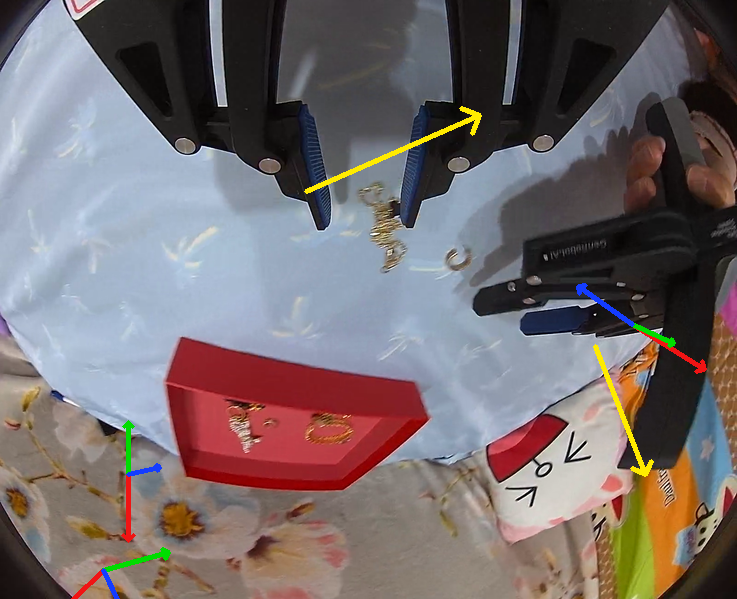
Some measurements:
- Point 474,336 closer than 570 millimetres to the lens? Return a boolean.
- True
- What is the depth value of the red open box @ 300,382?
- Roughly 226 millimetres
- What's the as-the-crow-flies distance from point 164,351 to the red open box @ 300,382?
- Roughly 134 millimetres
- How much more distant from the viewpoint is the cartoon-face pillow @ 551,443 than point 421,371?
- Roughly 134 millimetres
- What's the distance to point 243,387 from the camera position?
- Roughly 195 millimetres
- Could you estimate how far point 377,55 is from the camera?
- Roughly 98 millimetres
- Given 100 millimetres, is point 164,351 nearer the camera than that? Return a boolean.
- False
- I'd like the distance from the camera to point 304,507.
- Roughly 361 millimetres
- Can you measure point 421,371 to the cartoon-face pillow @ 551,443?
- Roughly 400 millimetres
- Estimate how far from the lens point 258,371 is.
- Roughly 215 millimetres
